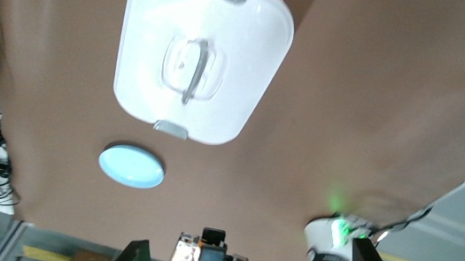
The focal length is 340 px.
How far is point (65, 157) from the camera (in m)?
1.017
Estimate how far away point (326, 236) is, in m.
1.068
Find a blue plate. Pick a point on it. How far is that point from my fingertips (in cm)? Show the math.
Where the fingertips would meet: at (251, 245), depth: about 16.4 cm
Blue plate: at (131, 165), depth: about 100.8 cm
Forward = object depth - fingertip depth = 100.8 - 16.4 = 84.4 cm
Right of the fingertips: about -40.9 cm
Down from the fingertips: about 7.3 cm
Total distance = sqrt(forward^2 + right^2 + down^2) = sqrt(84.4^2 + (-40.9)^2 + 7.3^2) = 94.1 cm
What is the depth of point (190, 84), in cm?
57.7
